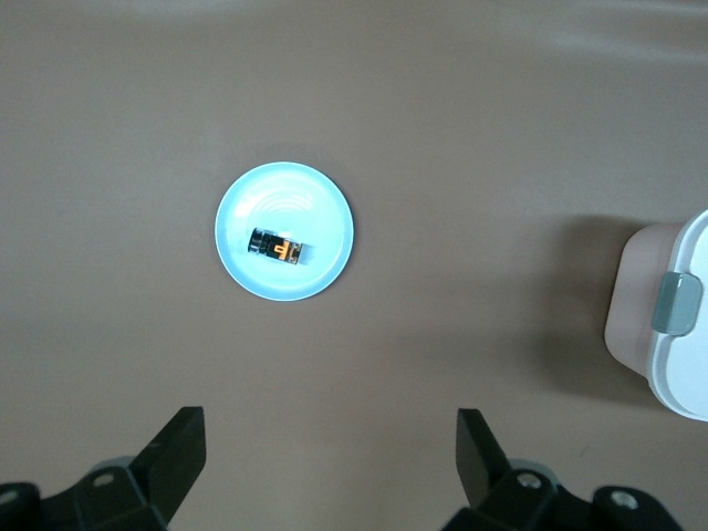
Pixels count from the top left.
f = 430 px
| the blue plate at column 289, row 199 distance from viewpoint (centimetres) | 58.4 |
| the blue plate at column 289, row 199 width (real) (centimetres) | 18.6 |
